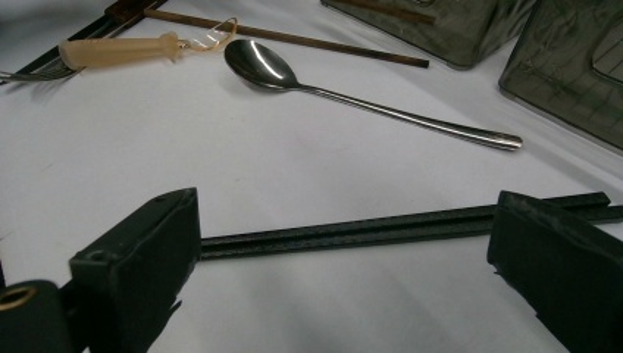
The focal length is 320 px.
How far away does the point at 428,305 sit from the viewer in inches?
4.81

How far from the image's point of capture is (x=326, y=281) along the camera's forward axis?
0.429 feet

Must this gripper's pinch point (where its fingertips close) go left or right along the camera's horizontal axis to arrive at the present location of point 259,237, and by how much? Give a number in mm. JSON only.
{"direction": "left", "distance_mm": 32}

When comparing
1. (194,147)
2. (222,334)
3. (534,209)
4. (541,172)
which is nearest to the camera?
(534,209)

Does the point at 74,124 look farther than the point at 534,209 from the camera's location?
Yes

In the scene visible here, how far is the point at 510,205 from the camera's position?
83mm

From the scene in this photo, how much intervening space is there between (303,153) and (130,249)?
0.122 meters

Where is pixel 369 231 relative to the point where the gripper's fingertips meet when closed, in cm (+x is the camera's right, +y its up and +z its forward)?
(1.7, -1.6, 2.9)

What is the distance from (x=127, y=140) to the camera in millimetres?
190

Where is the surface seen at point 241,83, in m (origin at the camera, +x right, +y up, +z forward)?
(-0.046, 0.063, 0.214)

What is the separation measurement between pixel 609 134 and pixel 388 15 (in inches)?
5.78

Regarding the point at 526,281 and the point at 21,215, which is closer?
the point at 526,281

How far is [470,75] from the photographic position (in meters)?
0.201

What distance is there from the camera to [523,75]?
0.175 m

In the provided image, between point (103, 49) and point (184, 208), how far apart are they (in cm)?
21.6

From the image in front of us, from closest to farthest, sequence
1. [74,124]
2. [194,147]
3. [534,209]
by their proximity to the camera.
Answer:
[534,209], [194,147], [74,124]

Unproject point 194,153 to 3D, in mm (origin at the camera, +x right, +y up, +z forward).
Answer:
(-65, 13, 179)

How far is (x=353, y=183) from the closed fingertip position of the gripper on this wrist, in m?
0.048

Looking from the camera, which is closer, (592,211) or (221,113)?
(592,211)

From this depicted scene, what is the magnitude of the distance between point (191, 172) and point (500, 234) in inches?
5.67

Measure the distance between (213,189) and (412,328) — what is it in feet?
0.362

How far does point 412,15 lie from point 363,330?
7.60 inches

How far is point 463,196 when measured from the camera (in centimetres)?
15.0

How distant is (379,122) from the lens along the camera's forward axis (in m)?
0.182

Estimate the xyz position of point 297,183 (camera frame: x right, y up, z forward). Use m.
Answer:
(-0.007, -0.003, 0.161)

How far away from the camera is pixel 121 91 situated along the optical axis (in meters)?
0.218

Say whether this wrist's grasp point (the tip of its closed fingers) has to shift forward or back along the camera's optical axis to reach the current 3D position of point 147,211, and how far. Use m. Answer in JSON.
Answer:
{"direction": "back", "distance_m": 0.042}
